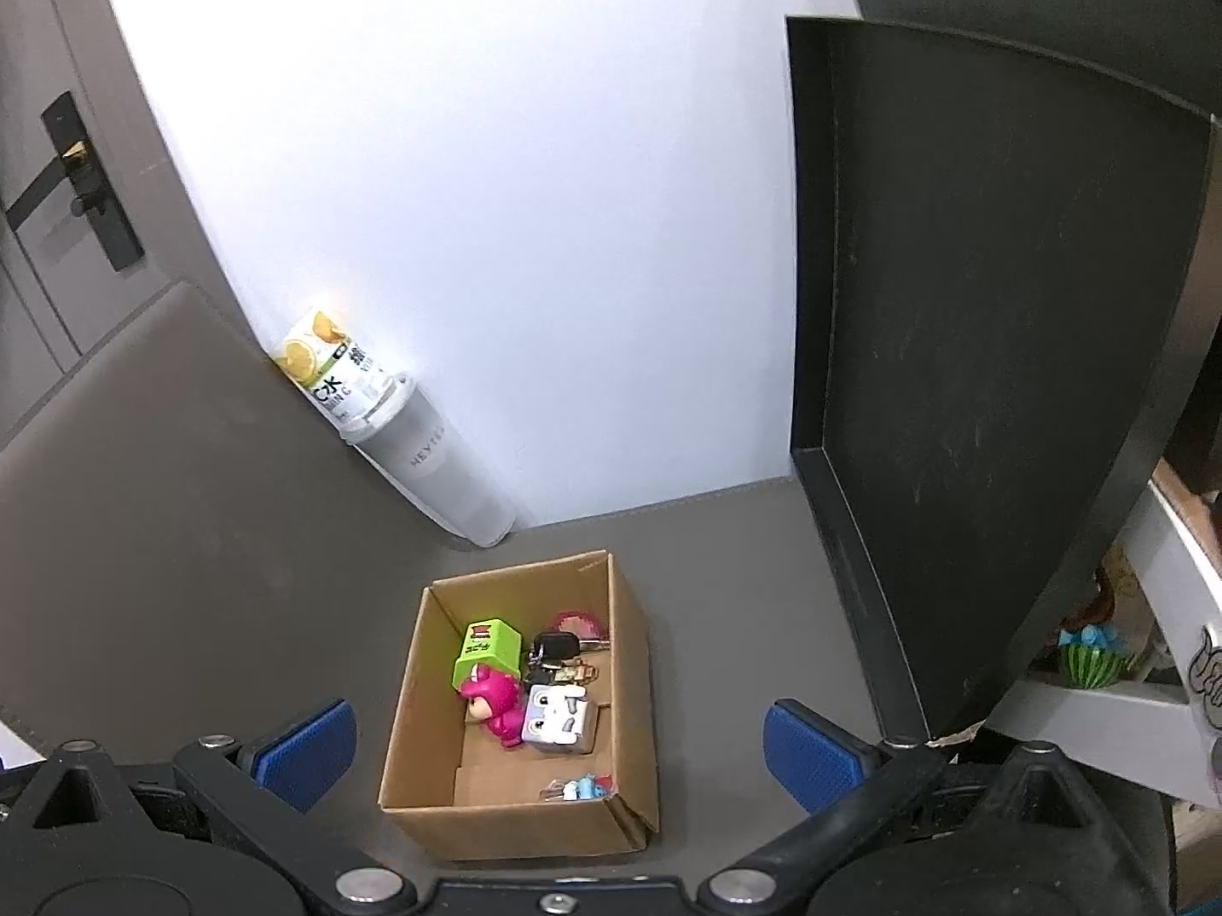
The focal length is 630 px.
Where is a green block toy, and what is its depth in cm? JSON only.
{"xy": [487, 651], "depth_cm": 46.9}
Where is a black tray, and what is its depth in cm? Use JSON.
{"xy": [984, 369], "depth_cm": 25.3}
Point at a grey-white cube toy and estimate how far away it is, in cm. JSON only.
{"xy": [559, 716], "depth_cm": 42.6}
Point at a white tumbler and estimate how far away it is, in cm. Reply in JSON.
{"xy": [404, 437], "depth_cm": 54.1}
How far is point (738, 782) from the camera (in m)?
0.40
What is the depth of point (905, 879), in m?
0.05
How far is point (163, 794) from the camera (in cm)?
7.4
